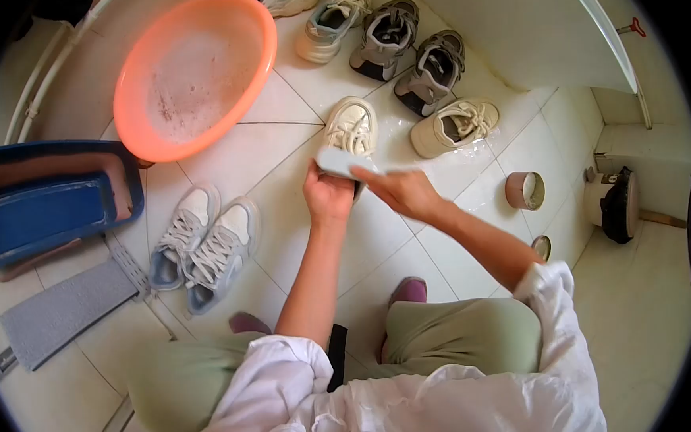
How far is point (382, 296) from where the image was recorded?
0.520 meters

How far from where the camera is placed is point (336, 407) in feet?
0.625

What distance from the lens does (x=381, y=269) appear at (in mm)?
523

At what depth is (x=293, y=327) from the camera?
303mm

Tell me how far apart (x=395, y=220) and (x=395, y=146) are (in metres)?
0.160

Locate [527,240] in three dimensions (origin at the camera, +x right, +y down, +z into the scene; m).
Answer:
(0.540, 0.061, 0.569)

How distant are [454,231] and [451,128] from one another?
9.30 inches

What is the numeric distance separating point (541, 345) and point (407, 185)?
0.904 feet

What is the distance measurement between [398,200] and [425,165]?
20.7 cm

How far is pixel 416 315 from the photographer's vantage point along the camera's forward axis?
1.148ft

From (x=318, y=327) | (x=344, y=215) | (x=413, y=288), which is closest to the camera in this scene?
(x=318, y=327)

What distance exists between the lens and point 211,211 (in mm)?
438

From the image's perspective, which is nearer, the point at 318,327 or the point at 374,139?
the point at 318,327

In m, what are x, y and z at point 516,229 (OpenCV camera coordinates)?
(0.481, 0.030, 0.561)

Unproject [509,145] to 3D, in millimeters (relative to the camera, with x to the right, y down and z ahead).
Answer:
(450, -198, 536)

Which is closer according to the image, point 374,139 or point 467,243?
point 467,243

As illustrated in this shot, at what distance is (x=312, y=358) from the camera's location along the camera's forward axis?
258 millimetres

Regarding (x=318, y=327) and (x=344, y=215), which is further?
(x=344, y=215)

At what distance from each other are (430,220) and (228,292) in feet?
1.456

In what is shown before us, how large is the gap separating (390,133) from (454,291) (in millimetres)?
420

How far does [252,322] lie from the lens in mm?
479

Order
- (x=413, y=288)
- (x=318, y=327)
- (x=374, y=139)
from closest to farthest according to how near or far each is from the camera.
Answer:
(x=318, y=327)
(x=374, y=139)
(x=413, y=288)

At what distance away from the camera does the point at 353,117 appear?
0.428 metres
